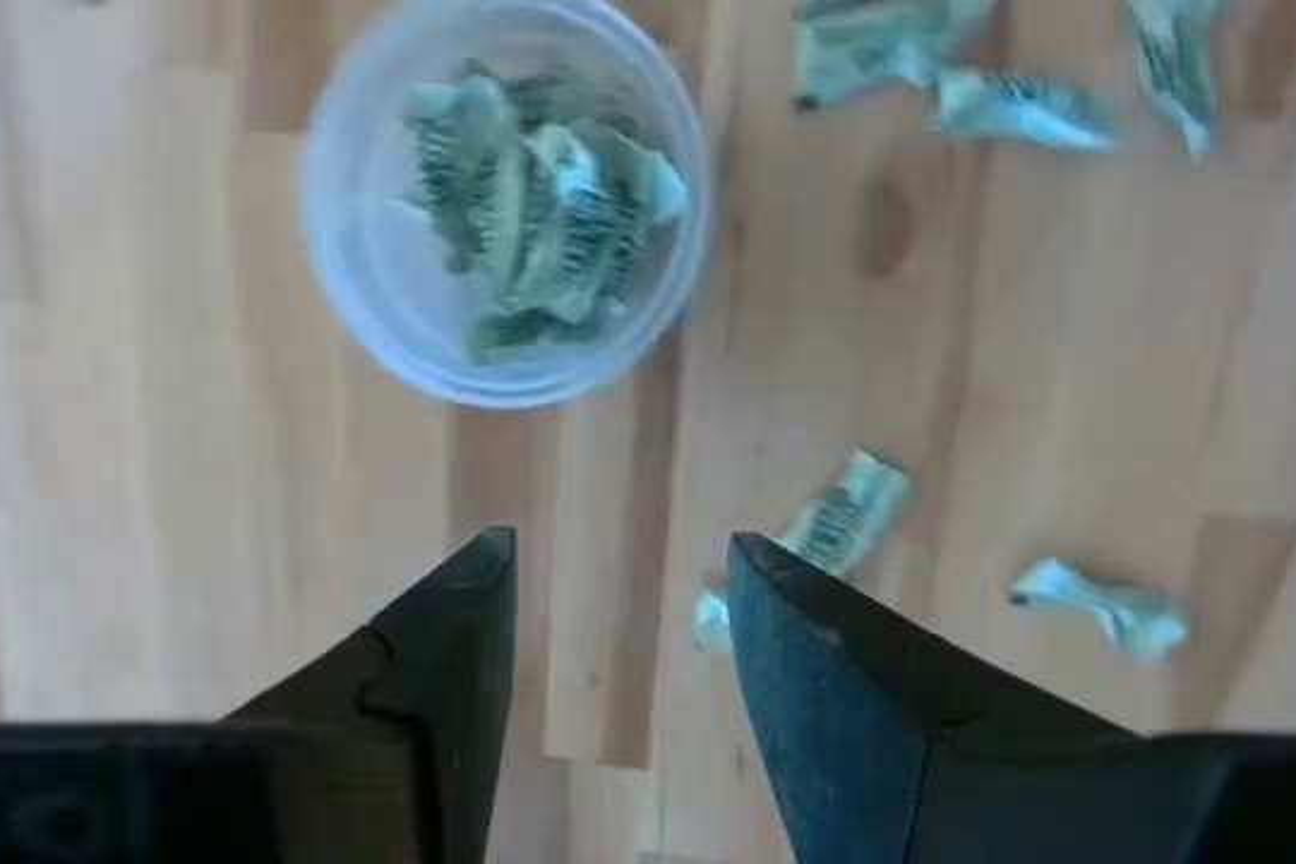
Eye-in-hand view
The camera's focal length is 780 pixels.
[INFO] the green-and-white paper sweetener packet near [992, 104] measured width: 1.9 cm
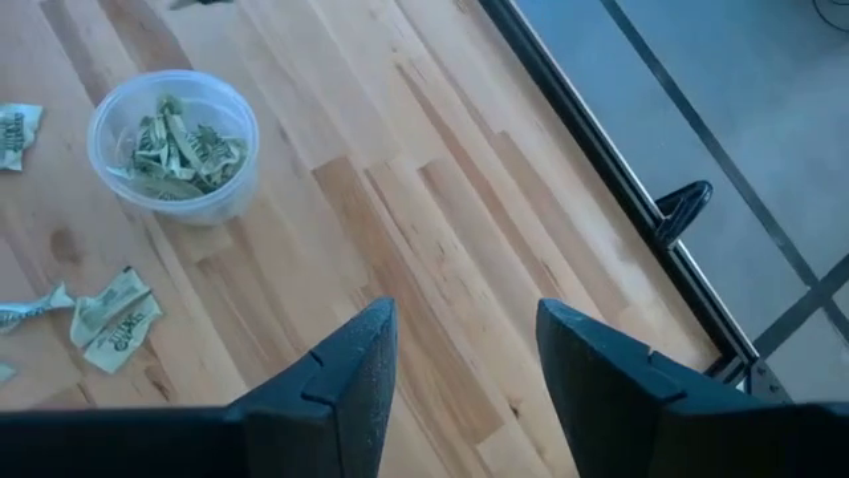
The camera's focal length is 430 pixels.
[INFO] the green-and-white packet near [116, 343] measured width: 2.5 cm
